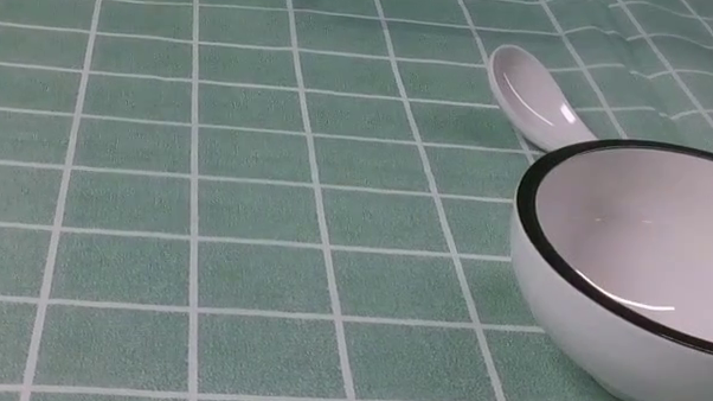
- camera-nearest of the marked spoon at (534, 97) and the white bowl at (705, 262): The white bowl.
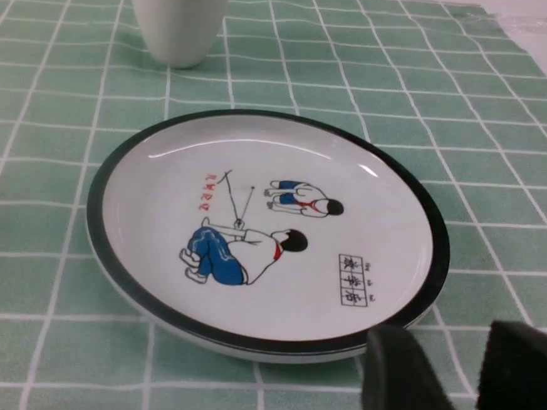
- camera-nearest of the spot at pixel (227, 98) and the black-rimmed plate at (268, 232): The black-rimmed plate at (268, 232).
